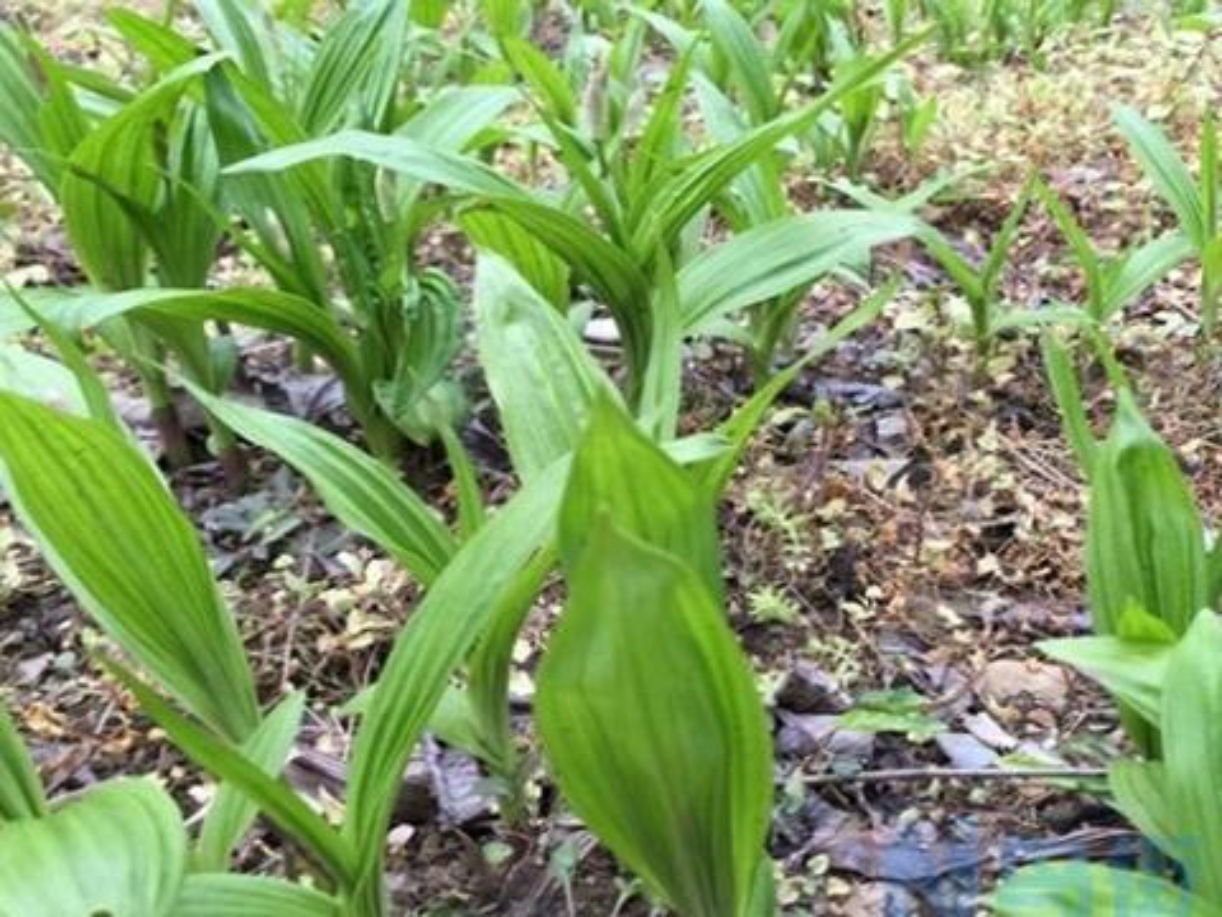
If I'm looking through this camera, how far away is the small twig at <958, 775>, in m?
1.080 m

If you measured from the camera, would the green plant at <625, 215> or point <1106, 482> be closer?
Point <1106, 482>

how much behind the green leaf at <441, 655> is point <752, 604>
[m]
0.305 m

